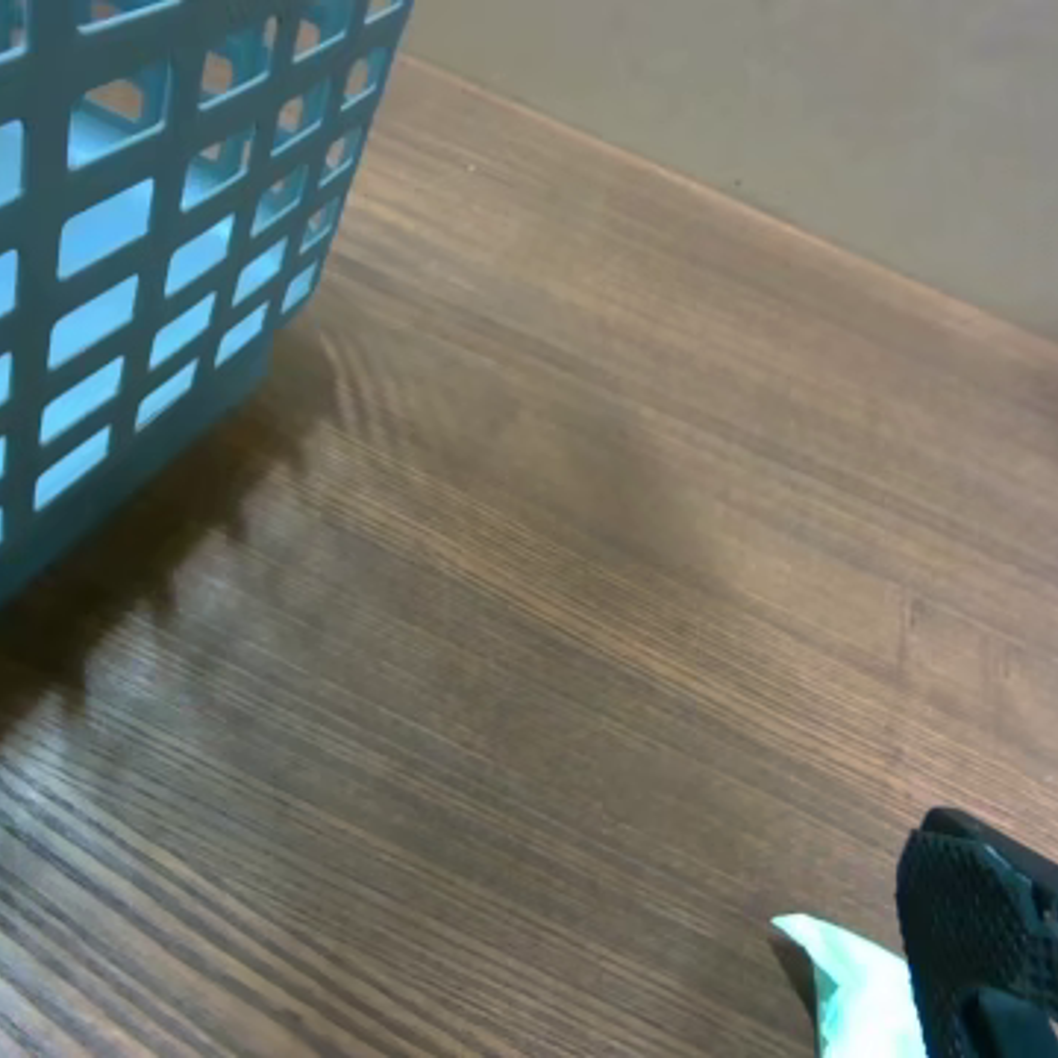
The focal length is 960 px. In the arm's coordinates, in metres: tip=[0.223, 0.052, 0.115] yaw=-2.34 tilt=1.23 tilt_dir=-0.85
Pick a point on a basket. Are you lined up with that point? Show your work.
Basket: at (24, 174)
Spot straight below the gripper: below the image
Error right in the image ≈ -0.066 m
Error up in the image ≈ 0.099 m
Image right, in the arm's axes = (cos(yaw), sin(yaw)) = (cos(-2.34), sin(-2.34)) = (-0.696, -0.718)
Image up, in the arm's axes = (-sin(yaw), cos(yaw)) = (0.718, -0.696)
Move = error right * image right + error up * image up = -0.066 * (-0.696, -0.718) + 0.099 * (0.718, -0.696) = (0.117, -0.022) m
New position = tip + move = (0.223, 0.052) + (0.117, -0.022) = (0.340, 0.030) m
Distance to move = sqrt(0.117^2 + (-0.022)^2) = 0.119 m
Lined up (within 0.02 m)? 0.119 >= 0.02, so no
